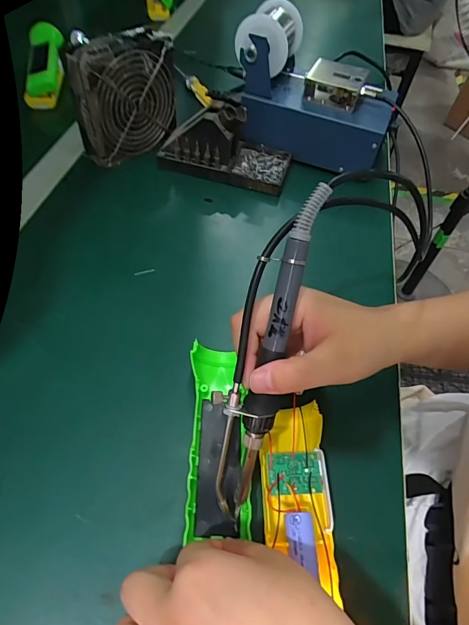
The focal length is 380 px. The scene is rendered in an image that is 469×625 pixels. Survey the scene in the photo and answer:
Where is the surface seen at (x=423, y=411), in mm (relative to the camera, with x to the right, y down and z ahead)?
(194, 101, 392)

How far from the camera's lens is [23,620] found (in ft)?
0.74

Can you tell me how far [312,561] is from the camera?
0.22 meters

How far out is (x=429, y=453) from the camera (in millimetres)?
330

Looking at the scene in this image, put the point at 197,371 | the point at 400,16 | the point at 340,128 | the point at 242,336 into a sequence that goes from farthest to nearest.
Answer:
the point at 400,16 > the point at 340,128 > the point at 197,371 > the point at 242,336

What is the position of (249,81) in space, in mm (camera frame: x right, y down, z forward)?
(19, -282, 465)

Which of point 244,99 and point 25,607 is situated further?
point 244,99

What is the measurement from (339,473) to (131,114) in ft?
1.45

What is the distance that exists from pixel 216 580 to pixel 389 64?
6.954 feet

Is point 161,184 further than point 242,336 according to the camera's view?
Yes

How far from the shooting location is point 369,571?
250 mm

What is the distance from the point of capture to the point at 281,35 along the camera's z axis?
44.2cm

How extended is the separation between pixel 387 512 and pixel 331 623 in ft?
0.45

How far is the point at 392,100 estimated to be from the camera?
0.46m

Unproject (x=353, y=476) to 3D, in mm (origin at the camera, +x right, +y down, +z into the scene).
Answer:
(89, 124, 287)

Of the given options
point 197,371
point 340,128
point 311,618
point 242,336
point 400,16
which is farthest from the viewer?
point 400,16

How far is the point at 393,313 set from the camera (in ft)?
0.84

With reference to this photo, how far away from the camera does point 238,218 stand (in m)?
0.44

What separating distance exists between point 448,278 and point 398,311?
1.30m

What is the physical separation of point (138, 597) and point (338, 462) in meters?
0.17

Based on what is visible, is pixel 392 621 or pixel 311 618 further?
pixel 392 621

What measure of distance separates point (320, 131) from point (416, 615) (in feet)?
1.55

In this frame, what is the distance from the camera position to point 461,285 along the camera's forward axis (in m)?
1.35
